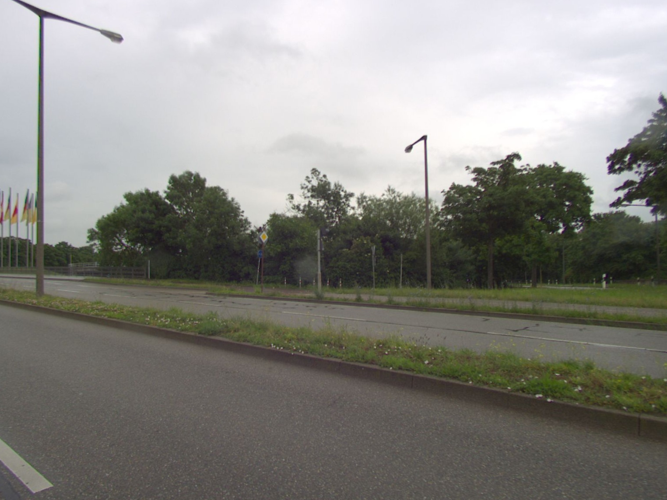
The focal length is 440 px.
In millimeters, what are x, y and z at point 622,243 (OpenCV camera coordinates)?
(49443, -1174, 79511)

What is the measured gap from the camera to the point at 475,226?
3247 centimetres

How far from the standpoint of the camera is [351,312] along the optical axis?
45.1ft

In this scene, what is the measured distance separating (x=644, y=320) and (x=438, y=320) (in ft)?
16.2

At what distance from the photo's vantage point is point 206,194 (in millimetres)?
38972

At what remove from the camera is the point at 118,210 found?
44934 mm

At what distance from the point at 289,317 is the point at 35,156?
10.3 meters

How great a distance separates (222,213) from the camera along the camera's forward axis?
113 feet

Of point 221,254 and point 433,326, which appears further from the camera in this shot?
point 221,254

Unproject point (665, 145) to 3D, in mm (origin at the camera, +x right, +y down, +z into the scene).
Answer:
(24849, -7656, 35013)

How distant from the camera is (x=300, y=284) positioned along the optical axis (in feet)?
111

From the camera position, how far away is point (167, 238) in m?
36.5

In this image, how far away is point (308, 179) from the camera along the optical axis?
52393 millimetres

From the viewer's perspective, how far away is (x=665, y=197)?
34194 mm

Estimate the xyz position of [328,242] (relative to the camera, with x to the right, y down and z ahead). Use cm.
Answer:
(-57, -66, 4067)

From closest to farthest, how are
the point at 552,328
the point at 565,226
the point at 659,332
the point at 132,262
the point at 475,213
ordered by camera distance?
the point at 552,328 < the point at 659,332 < the point at 475,213 < the point at 132,262 < the point at 565,226

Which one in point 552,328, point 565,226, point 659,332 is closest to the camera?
point 552,328

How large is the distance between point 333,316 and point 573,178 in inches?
1890

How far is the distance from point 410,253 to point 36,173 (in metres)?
29.0

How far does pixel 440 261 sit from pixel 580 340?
3185 cm

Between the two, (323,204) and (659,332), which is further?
(323,204)

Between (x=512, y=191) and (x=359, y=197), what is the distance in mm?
14581
